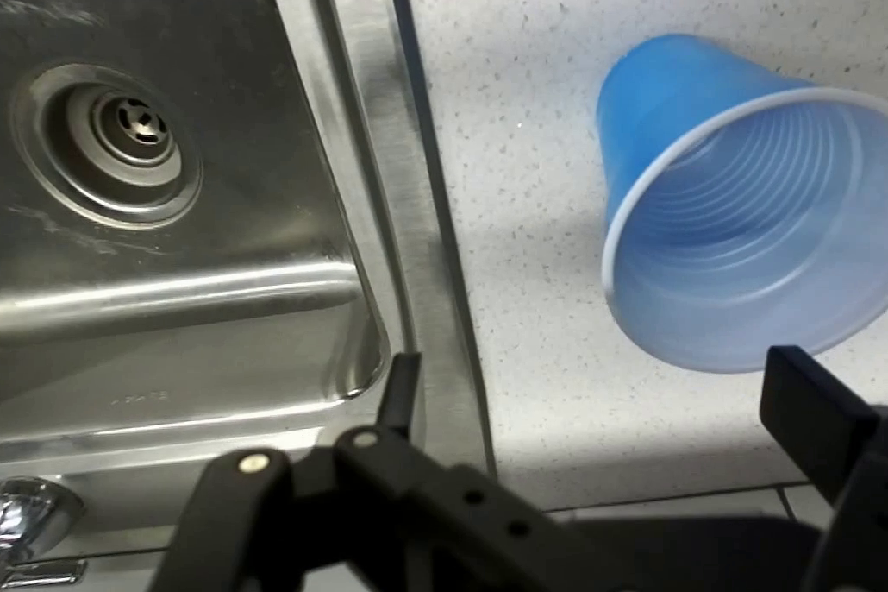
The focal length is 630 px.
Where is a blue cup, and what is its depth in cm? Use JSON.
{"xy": [816, 212], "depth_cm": 21.7}
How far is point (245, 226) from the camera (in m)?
0.39
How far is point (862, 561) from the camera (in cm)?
7.7
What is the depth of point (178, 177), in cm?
38.5
